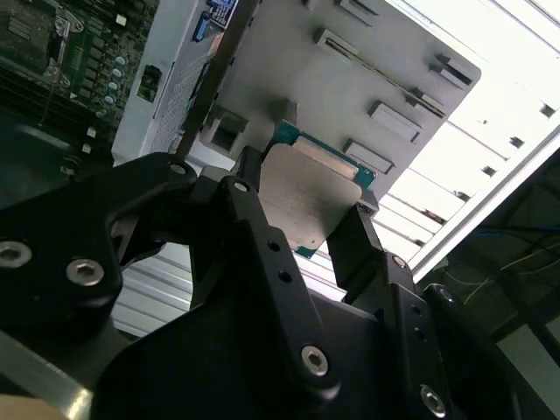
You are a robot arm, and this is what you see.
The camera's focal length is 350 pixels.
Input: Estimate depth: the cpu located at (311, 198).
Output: ~14.2 cm
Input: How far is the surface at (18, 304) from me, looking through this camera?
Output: ~5.2 cm
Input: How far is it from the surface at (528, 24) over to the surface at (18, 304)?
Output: ~42.4 cm
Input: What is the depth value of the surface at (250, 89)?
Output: ~35.0 cm
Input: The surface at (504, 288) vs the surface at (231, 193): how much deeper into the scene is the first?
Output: ~136.1 cm
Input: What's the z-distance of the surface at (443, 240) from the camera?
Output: ~44.7 cm
